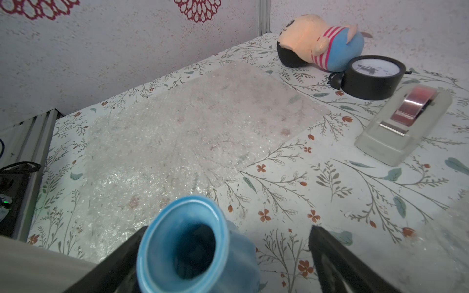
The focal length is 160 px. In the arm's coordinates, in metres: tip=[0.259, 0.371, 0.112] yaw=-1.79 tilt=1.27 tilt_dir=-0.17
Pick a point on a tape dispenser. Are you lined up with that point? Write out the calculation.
Tape dispenser: pixel (408, 117)
Going straight down, the gripper lands at: (233, 237)
Offset right in the picture ≈ 0.216 m
Offset up in the picture ≈ 0.141 m
Picture right, in the arm's axes = (cos(yaw), sin(yaw)) = (cos(-1.79), sin(-1.79)) = (-0.217, -0.976)
Picture up, in the arm's axes = (-sin(yaw), cos(yaw)) = (0.976, -0.217)
Move = offset right × picture right + offset up × picture up = 0.216 × (-0.217, -0.976) + 0.141 × (0.976, -0.217) = (0.091, -0.241) m
Target = tip + move = (0.259, 0.371) + (0.091, -0.241) = (0.350, 0.130) m
Length of the move = √(0.091² + (-0.241)²) = 0.258 m
Lined up (within 0.02 m)? 0.258 ≥ 0.02, so no
